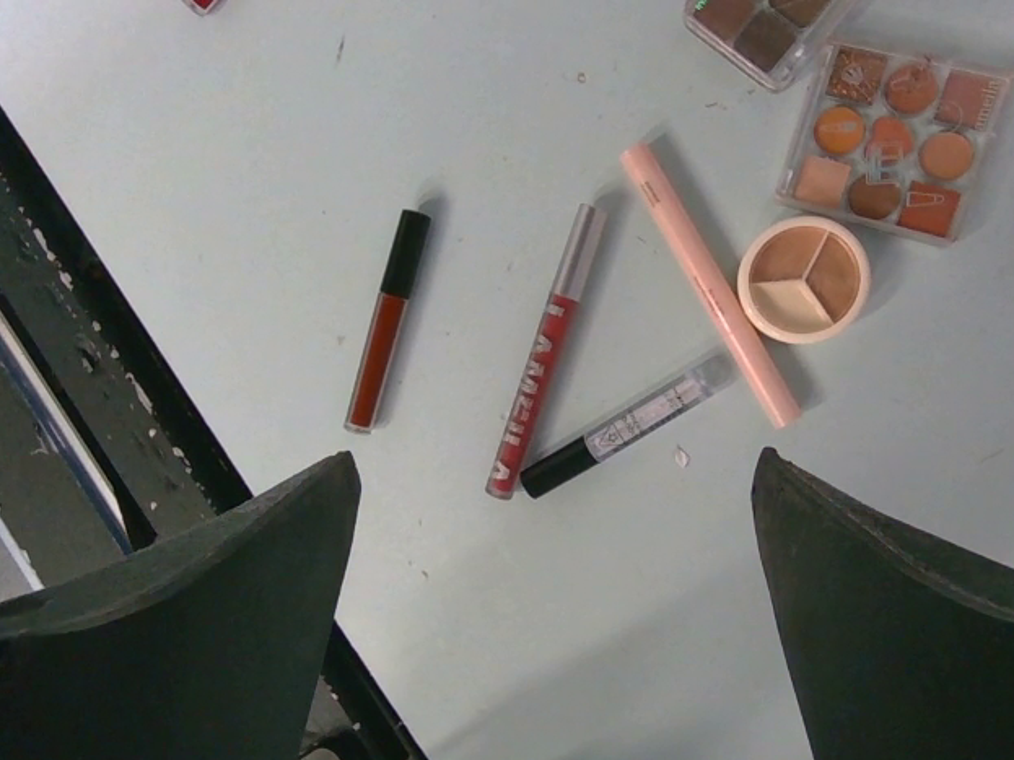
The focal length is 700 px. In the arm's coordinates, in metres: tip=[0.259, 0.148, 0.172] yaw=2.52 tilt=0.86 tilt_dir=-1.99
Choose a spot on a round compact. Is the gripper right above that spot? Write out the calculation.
Round compact: pixel (804, 269)
Spot straight below the gripper: (633, 411)
Offset right in the image ~ 0.067 m
Offset up in the image ~ 0.058 m
Image right, in the arm's axes = (cos(yaw), sin(yaw)) = (cos(2.52), sin(2.52)) = (-0.813, 0.582)
Image up, in the arm's axes = (-sin(yaw), cos(yaw)) = (-0.582, -0.813)
Move = offset right * image right + offset up * image up = 0.067 * (-0.813, 0.582) + 0.058 * (-0.582, -0.813) = (-0.088, -0.008) m
Target = tip + move = (0.259, 0.148) + (-0.088, -0.008) = (0.171, 0.140) m
Distance to move = sqrt((-0.088)**2 + (-0.008)**2) = 0.088 m
Lined up (within 0.02 m)? 0.088 >= 0.02, so no
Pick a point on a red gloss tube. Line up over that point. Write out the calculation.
Red gloss tube: pixel (580, 253)
Spot straight below the gripper: (633, 411)
Offset right in the image ~ -0.023 m
Offset up in the image ~ 0.066 m
Image right, in the arm's axes = (cos(yaw), sin(yaw)) = (cos(2.52), sin(2.52)) = (-0.813, 0.582)
Image up, in the arm's axes = (-sin(yaw), cos(yaw)) = (-0.582, -0.813)
Move = offset right * image right + offset up * image up = -0.023 * (-0.813, 0.582) + 0.066 * (-0.582, -0.813) = (-0.020, -0.067) m
Target = tip + move = (0.259, 0.148) + (-0.020, -0.067) = (0.239, 0.081) m
Distance to move = sqrt((-0.020)**2 + (-0.067)**2) = 0.070 m
Lined up before moving (within 0.02 m)? 0.070 >= 0.02, so no
